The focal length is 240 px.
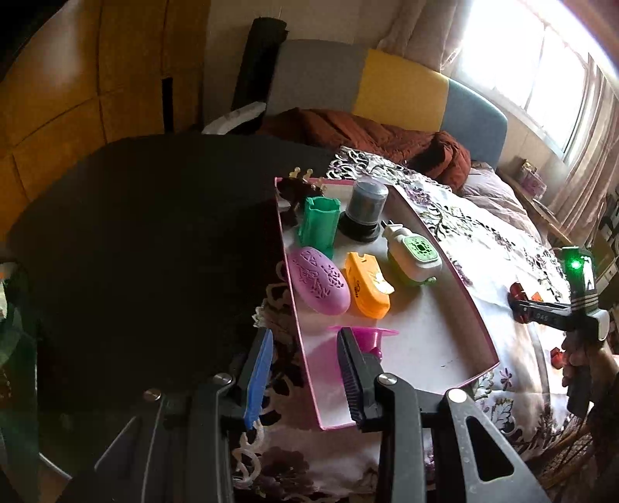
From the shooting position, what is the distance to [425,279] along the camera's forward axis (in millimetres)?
218

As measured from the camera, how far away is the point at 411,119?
29.90 inches

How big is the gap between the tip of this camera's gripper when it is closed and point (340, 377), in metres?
0.070

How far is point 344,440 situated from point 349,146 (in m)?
0.680

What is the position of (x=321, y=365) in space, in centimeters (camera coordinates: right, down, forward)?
(1.3, 7.4, 17.6)

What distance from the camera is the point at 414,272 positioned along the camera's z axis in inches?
8.47

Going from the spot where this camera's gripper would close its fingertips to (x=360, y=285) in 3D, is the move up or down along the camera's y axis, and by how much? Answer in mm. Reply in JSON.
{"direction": "up", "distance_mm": 22}

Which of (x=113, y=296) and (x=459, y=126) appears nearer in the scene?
(x=113, y=296)

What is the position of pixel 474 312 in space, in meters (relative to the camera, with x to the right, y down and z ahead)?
(0.176, 0.043, 0.199)

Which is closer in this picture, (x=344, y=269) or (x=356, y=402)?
(x=356, y=402)

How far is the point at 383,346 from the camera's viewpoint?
0.636 ft

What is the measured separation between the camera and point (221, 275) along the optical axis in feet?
0.724

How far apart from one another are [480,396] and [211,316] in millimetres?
271

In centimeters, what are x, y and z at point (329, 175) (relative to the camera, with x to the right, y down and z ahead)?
(4.2, -16.1, 38.2)

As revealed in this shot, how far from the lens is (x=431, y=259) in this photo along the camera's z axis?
0.217 m

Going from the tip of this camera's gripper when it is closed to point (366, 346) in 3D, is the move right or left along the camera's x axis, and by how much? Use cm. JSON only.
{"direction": "right", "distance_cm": 4.4}

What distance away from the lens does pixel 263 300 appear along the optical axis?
0.655 ft

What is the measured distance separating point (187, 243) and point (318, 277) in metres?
0.154

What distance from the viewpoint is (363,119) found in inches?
29.06

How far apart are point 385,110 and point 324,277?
91.5 cm

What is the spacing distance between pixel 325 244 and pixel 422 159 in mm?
622

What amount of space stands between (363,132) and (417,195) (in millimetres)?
429

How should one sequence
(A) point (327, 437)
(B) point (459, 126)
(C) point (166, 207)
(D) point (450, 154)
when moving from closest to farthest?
1. (A) point (327, 437)
2. (C) point (166, 207)
3. (D) point (450, 154)
4. (B) point (459, 126)

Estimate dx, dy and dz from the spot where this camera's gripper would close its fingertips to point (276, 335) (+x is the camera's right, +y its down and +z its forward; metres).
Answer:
(-0.022, 0.018, 0.058)

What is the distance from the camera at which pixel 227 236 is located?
0.257m

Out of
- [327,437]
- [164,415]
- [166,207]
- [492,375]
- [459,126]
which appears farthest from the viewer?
[459,126]

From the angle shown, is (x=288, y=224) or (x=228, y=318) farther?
(x=288, y=224)
